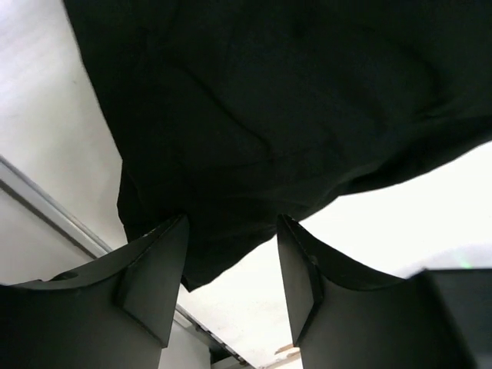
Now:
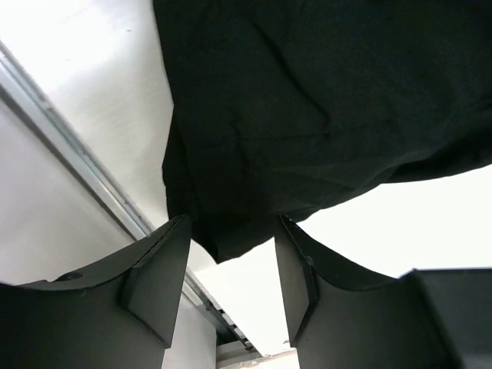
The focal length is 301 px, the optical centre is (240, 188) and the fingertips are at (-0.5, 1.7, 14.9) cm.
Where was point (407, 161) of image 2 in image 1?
[356, 176]
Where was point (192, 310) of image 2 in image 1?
[182, 332]
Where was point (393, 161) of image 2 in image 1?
[342, 178]
